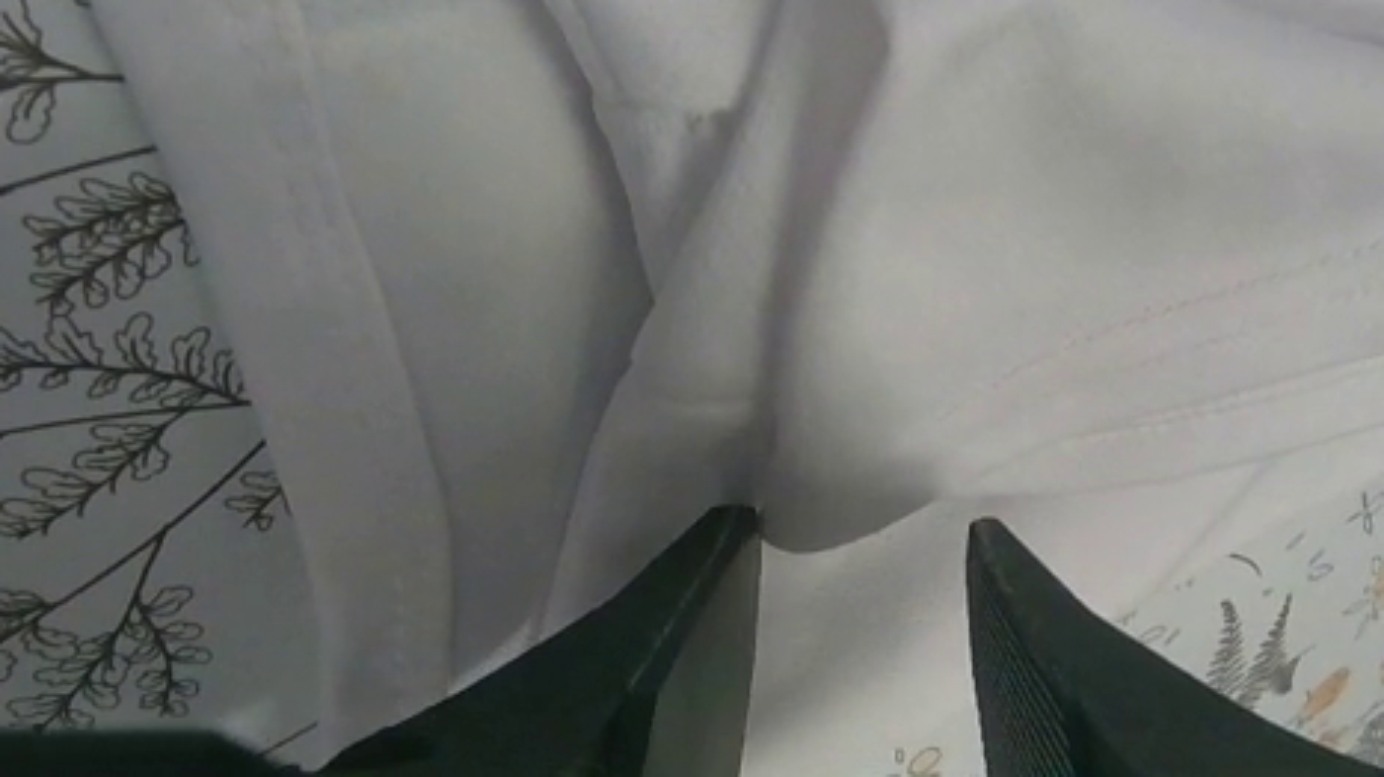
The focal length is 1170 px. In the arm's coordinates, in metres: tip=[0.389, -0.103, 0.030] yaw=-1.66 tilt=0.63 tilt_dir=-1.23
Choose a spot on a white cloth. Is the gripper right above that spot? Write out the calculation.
White cloth: pixel (1139, 96)
Spot straight below the gripper: (852, 536)
Offset right in the picture ≈ 0.034 m
Offset up in the picture ≈ 0.053 m
Picture right, in the arm's axes = (cos(yaw), sin(yaw)) = (cos(-1.66), sin(-1.66)) = (-0.089, -0.996)
Picture up, in the arm's axes = (-sin(yaw), cos(yaw)) = (0.996, -0.089)
Move = offset right × picture right + offset up × picture up = 0.034 × (-0.089, -0.996) + 0.053 × (0.996, -0.089) = (0.050, -0.039) m
Target = tip + move = (0.389, -0.103) + (0.050, -0.039) = (0.439, -0.142) m
Length of the move = √(0.050² + (-0.039)²) = 0.063 m
Lined up (within 0.02 m)? 0.063 ≥ 0.02, so no
